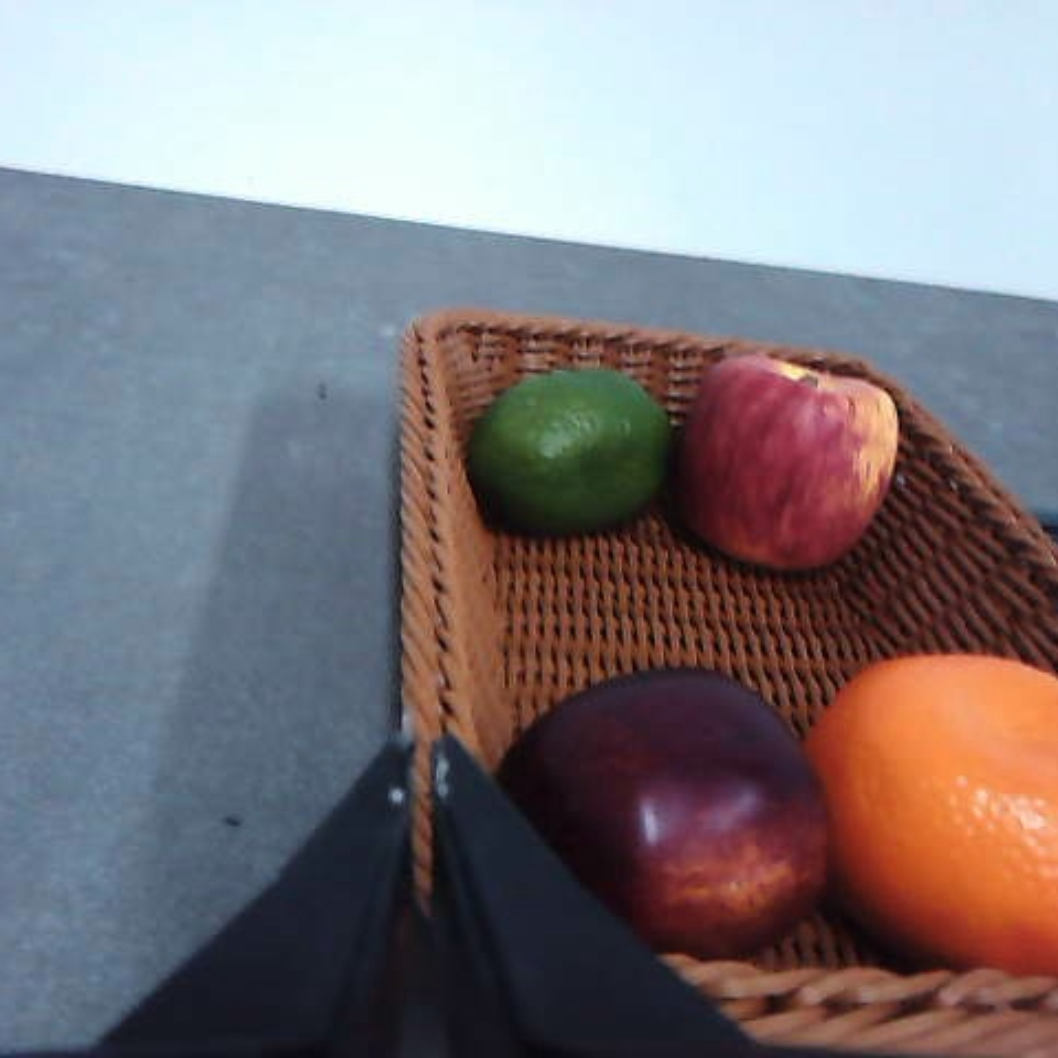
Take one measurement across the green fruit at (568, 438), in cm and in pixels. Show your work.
True size ≈ 5.7 cm
Endpoints: (568, 371), (568, 532)
Size in pixels = 532 − 371 = 161 px
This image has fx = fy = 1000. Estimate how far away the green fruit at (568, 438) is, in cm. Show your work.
Distance = focal length × true size ÷ size in pixels = 1000 × 5.7 ÷ 161 = 35.4 cm
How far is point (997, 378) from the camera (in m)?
0.606
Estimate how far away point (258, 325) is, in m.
0.533
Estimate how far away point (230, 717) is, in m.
0.288
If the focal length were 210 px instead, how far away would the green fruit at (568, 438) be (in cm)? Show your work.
Distance = focal length × true size ÷ size in pixels = 210 × 5.7 ÷ 161 = 7.4 cm
